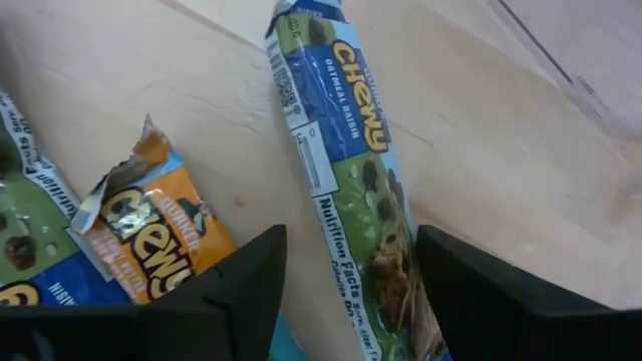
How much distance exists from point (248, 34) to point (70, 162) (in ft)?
0.23

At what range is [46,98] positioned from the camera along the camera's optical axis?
100mm

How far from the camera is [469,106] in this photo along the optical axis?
117 millimetres

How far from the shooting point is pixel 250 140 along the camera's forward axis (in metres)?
0.11

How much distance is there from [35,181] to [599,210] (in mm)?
189

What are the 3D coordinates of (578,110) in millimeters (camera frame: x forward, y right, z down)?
(122, 97, -27)

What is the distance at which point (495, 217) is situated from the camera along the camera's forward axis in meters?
0.12

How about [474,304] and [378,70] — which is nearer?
[474,304]

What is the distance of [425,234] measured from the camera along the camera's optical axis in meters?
0.10

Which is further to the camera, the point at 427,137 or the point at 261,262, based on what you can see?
the point at 427,137

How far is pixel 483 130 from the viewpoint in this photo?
11.7 centimetres

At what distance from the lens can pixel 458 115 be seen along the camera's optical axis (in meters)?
0.12

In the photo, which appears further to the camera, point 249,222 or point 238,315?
point 249,222

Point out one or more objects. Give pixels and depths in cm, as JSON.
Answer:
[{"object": "orange bar", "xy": [150, 236], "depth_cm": 8.9}, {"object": "blue-and-green bar", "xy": [350, 191], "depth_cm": 8.2}]

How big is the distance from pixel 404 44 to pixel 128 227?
0.10m

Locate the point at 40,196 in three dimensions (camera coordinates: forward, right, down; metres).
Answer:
(0.087, -0.076, 0.003)

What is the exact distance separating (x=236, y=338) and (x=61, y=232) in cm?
6.1

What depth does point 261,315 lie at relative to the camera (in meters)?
0.08
